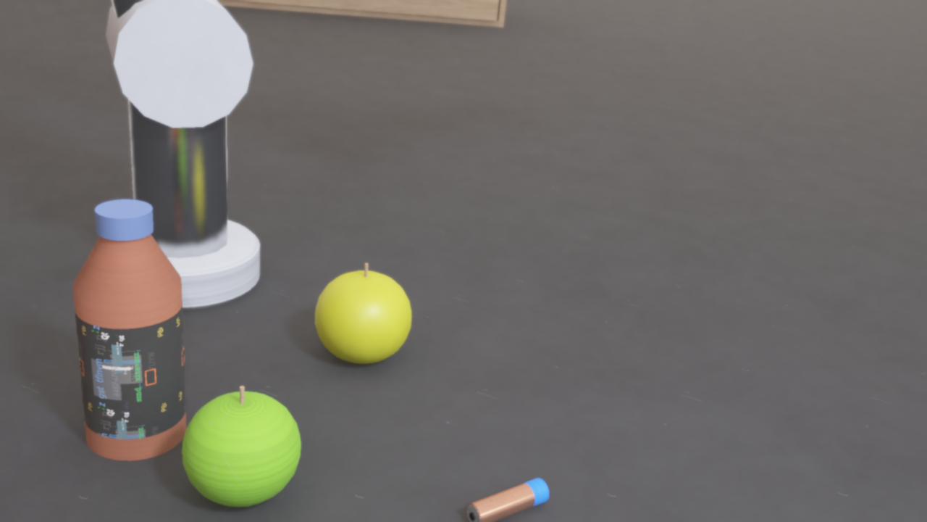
<question>Find the depth of the surface at (432, 105). (in centimeters)</question>
<answer>139.6</answer>
<question>How far apart are the bottle at (130, 338) and the battery at (508, 502) in real space, point to point (centimeters)?</question>
<answer>23.2</answer>
<question>What's the straight distance from the surface at (839, 359) over to the surface at (598, 88) (centimeters)?</question>
<answer>97.4</answer>
